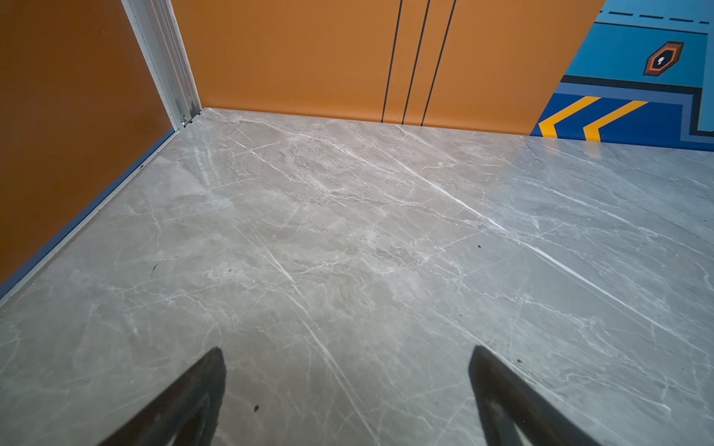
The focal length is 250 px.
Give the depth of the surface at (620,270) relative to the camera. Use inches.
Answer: 9 inches
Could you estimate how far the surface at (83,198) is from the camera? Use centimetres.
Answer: 27 centimetres
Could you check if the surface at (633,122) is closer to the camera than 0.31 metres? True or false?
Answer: false
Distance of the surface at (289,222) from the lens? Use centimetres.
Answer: 24 centimetres
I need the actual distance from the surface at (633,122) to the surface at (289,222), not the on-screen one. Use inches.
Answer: 24 inches
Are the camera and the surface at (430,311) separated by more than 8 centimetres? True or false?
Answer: true
